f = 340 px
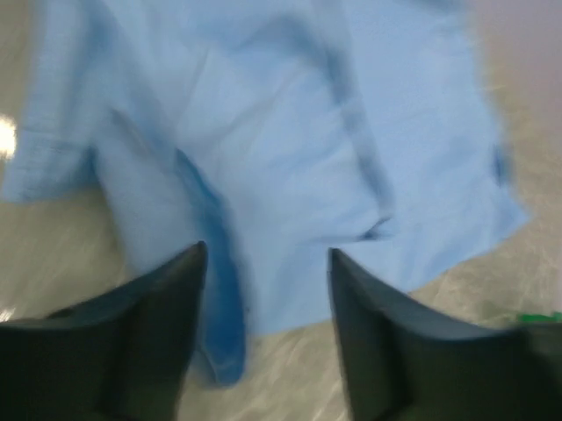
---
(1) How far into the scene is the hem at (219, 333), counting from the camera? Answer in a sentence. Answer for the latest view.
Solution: The estimated depth of the hem at (219, 333) from the camera is 27.4 centimetres.
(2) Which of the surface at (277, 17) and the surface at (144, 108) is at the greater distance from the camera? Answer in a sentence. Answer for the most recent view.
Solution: Measured from the camera, the farther of the surface at (277, 17) and the surface at (144, 108) is the surface at (277, 17).
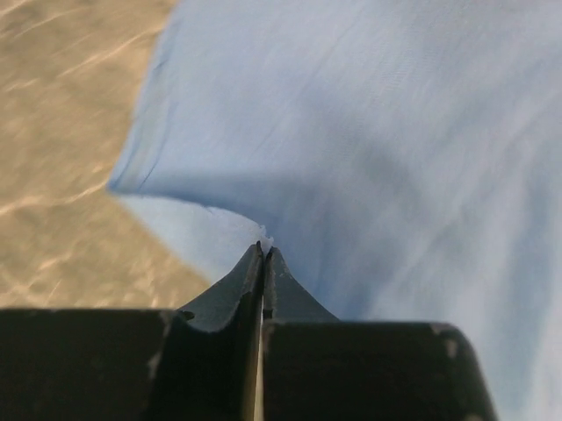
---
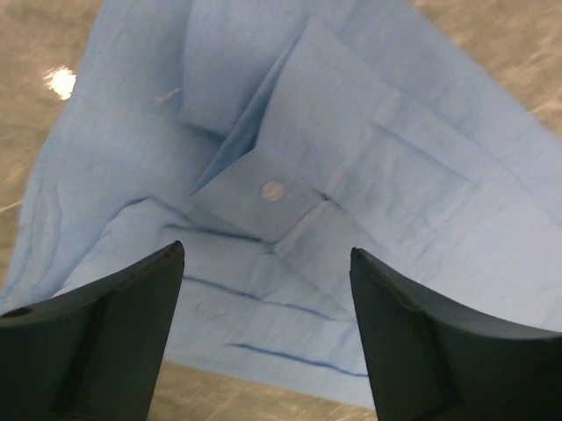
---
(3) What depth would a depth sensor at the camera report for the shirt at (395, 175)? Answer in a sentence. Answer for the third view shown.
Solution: The z-distance from the camera to the shirt at (395, 175) is 20.8 centimetres.
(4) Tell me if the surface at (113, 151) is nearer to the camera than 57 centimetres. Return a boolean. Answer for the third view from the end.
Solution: true
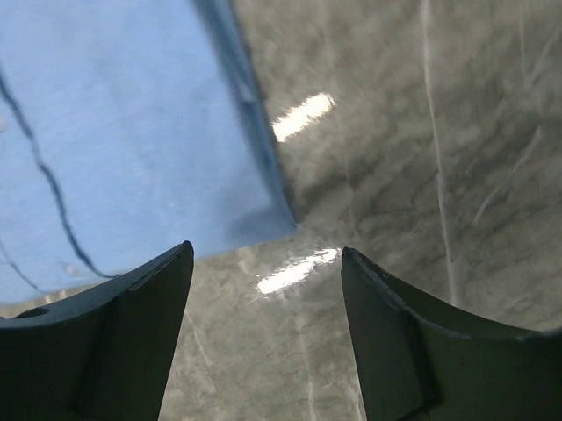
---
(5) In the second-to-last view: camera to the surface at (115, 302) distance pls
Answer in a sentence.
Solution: The distance from the camera to the surface at (115, 302) is 8.9 centimetres.
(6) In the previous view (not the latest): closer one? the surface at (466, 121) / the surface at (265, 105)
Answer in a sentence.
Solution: The nearer to the camera, of the surface at (466, 121) and the surface at (265, 105), is the surface at (265, 105).
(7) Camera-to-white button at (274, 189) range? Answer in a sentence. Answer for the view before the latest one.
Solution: The camera is separated from the white button at (274, 189) by 19.7 centimetres.
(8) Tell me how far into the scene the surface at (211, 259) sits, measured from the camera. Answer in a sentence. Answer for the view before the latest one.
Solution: The image puts the surface at (211, 259) at a depth of 20.8 centimetres.
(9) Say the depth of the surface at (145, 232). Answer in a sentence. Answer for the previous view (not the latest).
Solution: The surface at (145, 232) appears at a camera distance of 19.5 centimetres.
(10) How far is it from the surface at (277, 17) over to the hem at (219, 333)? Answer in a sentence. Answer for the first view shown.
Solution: distance from the surface at (277, 17) to the hem at (219, 333) is roughly 28.0 centimetres
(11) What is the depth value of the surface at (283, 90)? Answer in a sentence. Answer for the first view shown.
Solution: The surface at (283, 90) appears at a camera distance of 31.1 centimetres.
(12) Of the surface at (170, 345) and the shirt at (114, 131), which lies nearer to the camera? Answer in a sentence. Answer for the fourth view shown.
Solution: Comparing the surface at (170, 345) with the shirt at (114, 131), the nearer to the camera is the surface at (170, 345).
